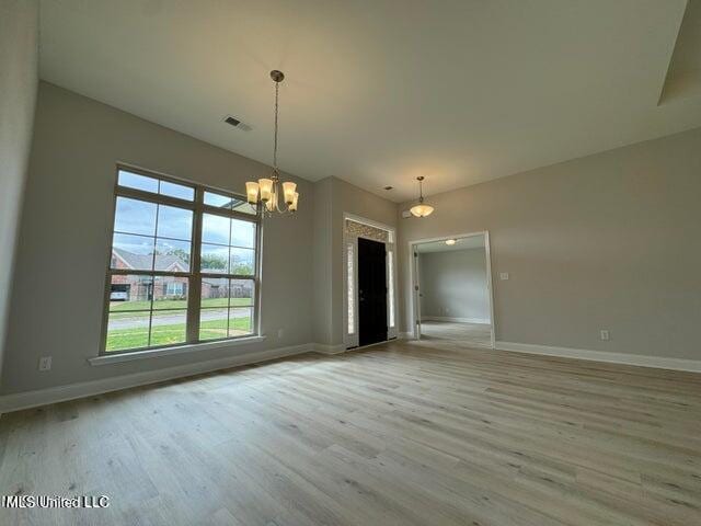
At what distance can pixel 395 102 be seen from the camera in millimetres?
3074

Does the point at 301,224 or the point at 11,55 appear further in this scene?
the point at 301,224

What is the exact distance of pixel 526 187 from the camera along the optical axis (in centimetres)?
480

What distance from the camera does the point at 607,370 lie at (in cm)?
349

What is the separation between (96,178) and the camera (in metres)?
2.99

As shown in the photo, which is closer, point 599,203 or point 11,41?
point 11,41

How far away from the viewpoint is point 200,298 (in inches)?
146

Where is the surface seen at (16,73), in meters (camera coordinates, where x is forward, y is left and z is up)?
(1.63, 1.93, 1.09)

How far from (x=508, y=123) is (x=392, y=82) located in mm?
1677

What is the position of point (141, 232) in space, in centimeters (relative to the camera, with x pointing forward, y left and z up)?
(331, 246, 35)

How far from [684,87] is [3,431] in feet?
22.8

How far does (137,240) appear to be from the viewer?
3273 millimetres

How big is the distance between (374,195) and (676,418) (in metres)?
4.93

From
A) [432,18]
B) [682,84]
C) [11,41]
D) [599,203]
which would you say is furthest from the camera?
[599,203]

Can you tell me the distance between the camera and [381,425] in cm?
213

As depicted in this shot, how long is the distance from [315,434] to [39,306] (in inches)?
111

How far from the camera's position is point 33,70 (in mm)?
2291

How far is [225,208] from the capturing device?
13.3 ft

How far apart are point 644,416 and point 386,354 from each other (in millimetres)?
2927

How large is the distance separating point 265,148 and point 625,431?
15.5ft

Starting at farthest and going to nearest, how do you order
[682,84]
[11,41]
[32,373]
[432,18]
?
[682,84] > [32,373] > [432,18] > [11,41]

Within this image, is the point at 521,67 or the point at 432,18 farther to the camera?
the point at 521,67

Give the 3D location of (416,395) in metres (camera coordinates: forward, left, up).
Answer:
(2.75, -0.65, -1.29)
